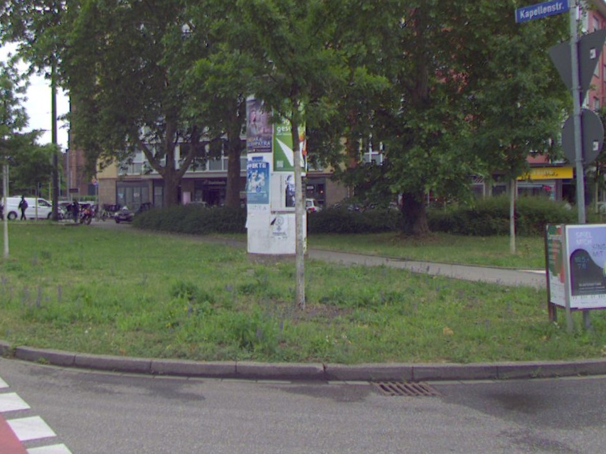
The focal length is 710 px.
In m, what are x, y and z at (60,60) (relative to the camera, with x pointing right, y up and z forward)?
(-12.53, 8.33, 34.93)

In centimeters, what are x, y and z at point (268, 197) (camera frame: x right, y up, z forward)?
(-80, 64, 1586)

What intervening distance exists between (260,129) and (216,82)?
6.49 metres

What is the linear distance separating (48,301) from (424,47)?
21565 mm

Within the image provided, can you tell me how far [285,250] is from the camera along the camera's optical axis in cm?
1593

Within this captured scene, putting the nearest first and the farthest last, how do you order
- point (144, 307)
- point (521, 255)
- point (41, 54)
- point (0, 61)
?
point (144, 307)
point (0, 61)
point (521, 255)
point (41, 54)

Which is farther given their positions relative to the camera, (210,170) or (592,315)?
(210,170)

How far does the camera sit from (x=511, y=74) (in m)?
19.6

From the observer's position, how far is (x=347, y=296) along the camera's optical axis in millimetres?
10085

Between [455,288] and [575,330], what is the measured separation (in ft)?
14.2

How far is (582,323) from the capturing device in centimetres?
833

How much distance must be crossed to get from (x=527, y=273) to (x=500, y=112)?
6.74 metres

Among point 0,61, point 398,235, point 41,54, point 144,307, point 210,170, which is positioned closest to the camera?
point 144,307

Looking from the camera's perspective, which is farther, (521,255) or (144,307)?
(521,255)

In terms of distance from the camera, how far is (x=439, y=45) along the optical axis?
961 inches

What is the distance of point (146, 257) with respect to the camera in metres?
18.8

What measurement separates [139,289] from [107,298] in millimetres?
1754

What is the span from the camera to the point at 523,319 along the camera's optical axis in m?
8.89

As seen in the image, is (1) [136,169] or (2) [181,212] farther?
(1) [136,169]

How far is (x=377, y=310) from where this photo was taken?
9270 mm

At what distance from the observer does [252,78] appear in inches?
388

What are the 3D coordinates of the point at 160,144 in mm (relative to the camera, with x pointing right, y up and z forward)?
(-9584, 5319, 46575)

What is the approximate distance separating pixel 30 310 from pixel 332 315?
146 inches
